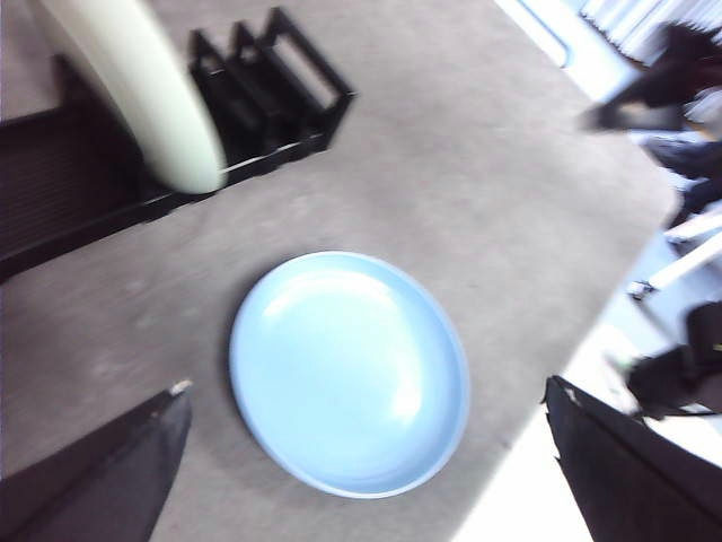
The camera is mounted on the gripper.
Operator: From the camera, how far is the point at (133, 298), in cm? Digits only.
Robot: 38.4
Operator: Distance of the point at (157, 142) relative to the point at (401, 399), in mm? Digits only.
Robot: 269
